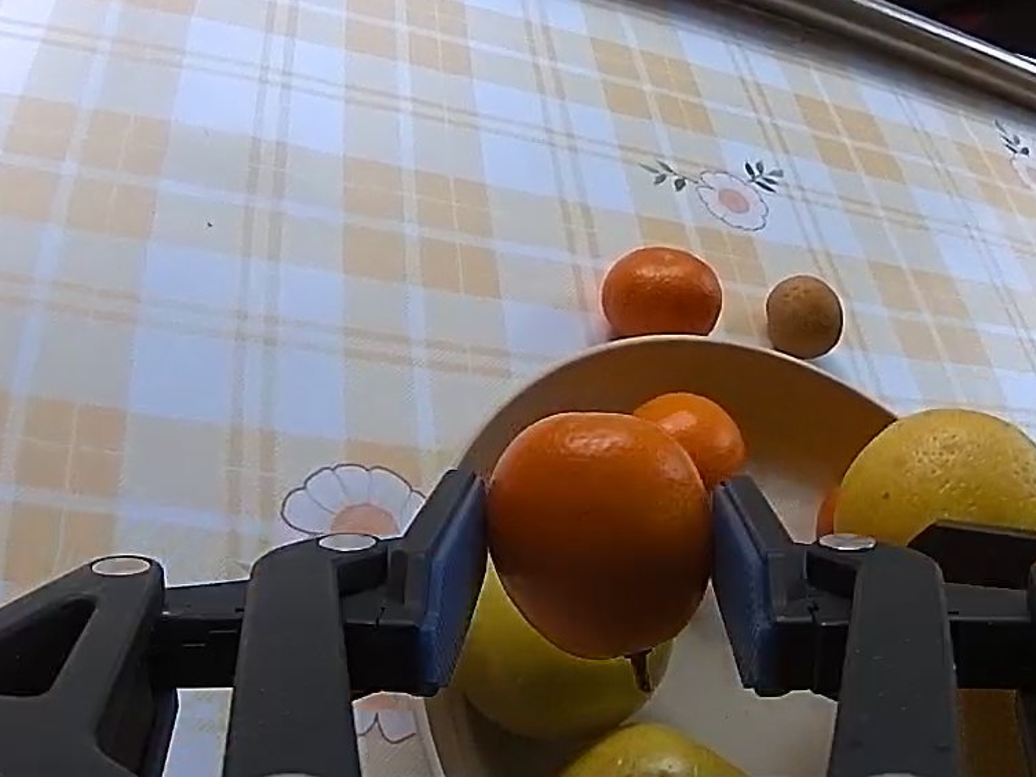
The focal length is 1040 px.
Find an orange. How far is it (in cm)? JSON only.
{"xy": [599, 513], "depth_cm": 13.5}
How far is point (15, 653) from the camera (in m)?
0.077
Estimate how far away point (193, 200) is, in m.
0.279
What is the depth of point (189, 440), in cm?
23.1
